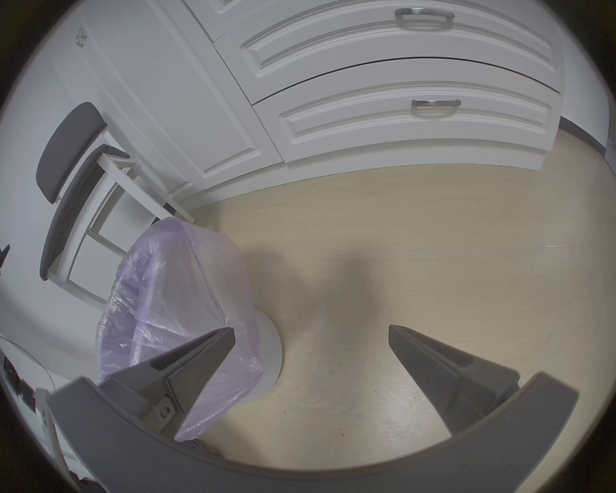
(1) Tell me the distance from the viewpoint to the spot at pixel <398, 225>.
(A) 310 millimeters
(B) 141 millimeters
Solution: A
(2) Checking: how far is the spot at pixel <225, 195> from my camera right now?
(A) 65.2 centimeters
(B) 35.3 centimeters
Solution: A
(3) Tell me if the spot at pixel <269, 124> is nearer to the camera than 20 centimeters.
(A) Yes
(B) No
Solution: B
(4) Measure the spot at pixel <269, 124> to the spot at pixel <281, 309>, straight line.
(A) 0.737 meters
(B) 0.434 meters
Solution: B
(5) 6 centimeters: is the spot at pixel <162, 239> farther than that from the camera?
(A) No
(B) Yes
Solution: B
